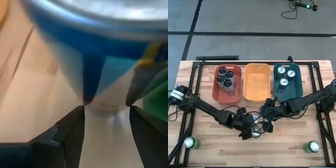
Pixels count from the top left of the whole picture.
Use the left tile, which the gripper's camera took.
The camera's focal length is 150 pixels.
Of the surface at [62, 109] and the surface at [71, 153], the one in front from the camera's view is the surface at [71, 153].
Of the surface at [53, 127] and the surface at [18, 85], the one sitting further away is the surface at [18, 85].
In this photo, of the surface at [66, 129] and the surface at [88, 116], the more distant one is the surface at [88, 116].
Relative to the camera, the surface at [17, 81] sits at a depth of 16 centimetres.
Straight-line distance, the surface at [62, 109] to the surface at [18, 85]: 5 centimetres.
